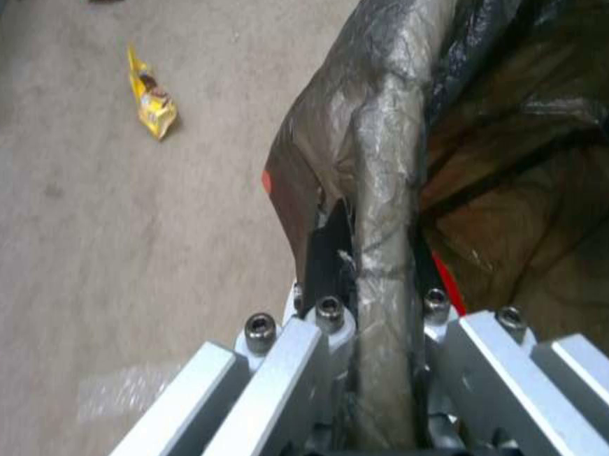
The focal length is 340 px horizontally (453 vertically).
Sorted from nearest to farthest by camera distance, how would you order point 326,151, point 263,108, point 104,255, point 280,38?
point 326,151
point 104,255
point 263,108
point 280,38

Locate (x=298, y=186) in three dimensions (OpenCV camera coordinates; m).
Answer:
(-0.003, -0.014, 0.161)

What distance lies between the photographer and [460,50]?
122 millimetres

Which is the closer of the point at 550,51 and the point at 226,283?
the point at 550,51

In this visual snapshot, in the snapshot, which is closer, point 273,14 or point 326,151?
point 326,151

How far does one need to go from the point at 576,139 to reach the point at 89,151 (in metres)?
0.75

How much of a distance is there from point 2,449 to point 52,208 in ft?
0.96

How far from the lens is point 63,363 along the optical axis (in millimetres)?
495

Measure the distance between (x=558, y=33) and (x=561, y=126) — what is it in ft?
0.19

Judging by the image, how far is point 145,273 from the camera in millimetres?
558

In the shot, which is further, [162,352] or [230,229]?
[230,229]

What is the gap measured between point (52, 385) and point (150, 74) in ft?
1.62

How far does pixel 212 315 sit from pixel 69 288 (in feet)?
0.75

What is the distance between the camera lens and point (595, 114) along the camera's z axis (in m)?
0.20

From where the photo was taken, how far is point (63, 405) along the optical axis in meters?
0.47

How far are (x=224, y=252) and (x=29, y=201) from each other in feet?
1.18

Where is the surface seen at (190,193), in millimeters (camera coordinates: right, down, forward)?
(-207, -47, 628)

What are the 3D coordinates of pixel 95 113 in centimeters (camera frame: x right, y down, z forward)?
(-43.0, -17.7, 71.1)

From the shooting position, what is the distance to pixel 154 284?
21.64 inches

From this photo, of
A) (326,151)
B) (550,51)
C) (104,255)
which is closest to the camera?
(326,151)

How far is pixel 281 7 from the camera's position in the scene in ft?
2.97

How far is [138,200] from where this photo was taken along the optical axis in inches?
24.39

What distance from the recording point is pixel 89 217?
0.60 m
